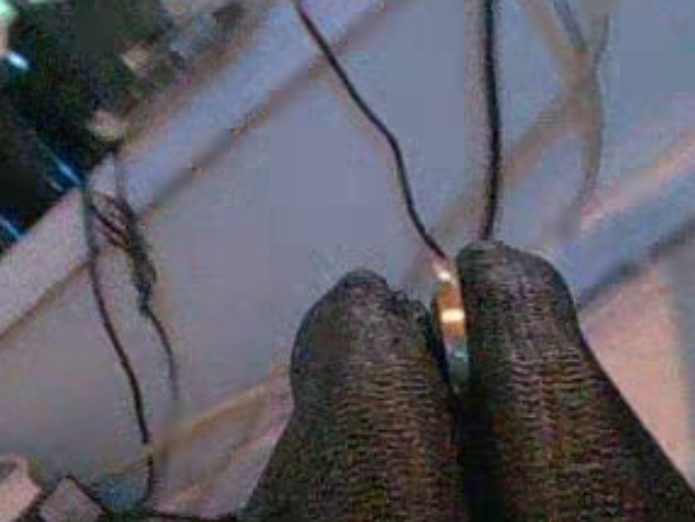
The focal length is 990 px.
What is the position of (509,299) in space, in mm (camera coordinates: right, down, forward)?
(14, 4, 86)

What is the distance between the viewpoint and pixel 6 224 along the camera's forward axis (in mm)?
653

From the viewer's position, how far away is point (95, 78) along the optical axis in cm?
58.8

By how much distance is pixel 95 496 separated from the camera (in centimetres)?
61.8

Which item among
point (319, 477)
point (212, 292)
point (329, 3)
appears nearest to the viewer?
point (319, 477)

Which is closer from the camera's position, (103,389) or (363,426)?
(363,426)

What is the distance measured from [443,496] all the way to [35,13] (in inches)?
22.82

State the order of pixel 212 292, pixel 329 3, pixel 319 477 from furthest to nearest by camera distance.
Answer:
pixel 212 292 → pixel 329 3 → pixel 319 477

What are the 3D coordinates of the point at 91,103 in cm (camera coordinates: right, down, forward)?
(-15.5, -9.5, 58.8)

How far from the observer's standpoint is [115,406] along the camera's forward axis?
62.2cm

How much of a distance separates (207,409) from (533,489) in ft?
1.822

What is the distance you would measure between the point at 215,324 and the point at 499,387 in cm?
51.5

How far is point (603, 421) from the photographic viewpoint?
0.070m

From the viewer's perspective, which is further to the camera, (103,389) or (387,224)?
(103,389)

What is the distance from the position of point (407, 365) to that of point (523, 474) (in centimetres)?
1.4

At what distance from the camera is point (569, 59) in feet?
1.581

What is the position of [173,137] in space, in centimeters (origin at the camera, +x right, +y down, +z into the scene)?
(-9.4, -6.7, 53.0)

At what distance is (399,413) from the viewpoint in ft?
0.233

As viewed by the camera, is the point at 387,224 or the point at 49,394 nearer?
the point at 387,224

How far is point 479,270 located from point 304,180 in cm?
44.4

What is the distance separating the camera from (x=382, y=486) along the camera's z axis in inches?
2.57

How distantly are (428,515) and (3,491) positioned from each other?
0.580m

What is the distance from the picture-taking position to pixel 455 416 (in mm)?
80
